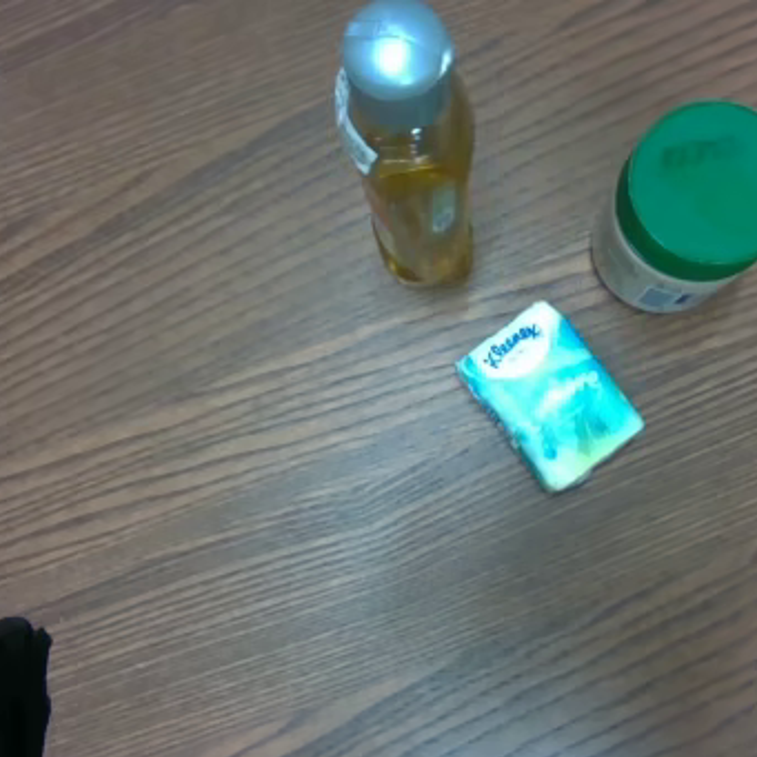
1. If you spun the picture half a turn, which of the teal tissue pack or the green-lidded jar would sit lower in the frame?
the green-lidded jar
2. From the camera's view, is it untrue that the teal tissue pack is not to the right of the yellow bottle at (400, 96)?
yes
3. With y growing downward, would a filter keeping objects whose y is smaller than the y of the green-lidded jar keep the teal tissue pack?
no
4. Which way, right or left, should you tell someone standing in front of the camera and facing it to turn so the teal tissue pack is straight ahead?
left
5. To approach the green-lidded jar from its side facing away from the gripper, should you come in from the left or right, in the camera's view?
right
6. If a card slides sideways across the lens and the yellow bottle at (400, 96) is still visible after the green-lidded jar is hidden, which side did the card come from, left or right?
right
